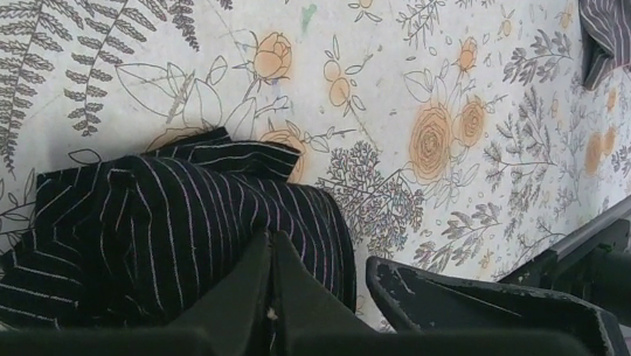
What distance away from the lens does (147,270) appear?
0.131 m

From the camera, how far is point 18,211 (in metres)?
0.130

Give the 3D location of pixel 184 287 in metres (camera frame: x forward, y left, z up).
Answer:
(0.134, 0.036, -0.030)

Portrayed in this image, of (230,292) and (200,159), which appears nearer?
(230,292)

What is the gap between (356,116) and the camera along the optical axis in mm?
223

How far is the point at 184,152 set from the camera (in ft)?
0.519

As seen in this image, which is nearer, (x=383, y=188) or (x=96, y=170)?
(x=96, y=170)

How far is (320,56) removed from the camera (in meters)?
0.202

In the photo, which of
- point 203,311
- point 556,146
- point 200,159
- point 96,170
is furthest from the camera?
point 556,146

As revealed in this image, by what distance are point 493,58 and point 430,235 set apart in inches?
4.40

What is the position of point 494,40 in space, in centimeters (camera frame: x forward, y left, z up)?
(30.0, -10.4, 8.1)

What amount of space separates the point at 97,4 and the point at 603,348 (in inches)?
7.29

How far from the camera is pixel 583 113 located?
1.390 ft

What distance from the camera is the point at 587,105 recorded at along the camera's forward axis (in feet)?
1.400

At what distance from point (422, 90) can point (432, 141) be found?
1.17 inches

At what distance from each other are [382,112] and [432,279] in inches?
3.55

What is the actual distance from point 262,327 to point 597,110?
452mm

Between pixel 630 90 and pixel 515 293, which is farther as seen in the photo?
pixel 630 90

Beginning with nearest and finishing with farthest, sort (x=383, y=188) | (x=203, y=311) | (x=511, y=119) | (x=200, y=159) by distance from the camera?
(x=203, y=311)
(x=200, y=159)
(x=383, y=188)
(x=511, y=119)

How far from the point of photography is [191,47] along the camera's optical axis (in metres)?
0.160

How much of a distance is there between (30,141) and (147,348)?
0.390 ft

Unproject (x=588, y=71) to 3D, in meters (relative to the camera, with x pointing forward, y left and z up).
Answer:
(0.418, -0.219, 0.086)

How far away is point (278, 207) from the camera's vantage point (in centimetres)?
16.1
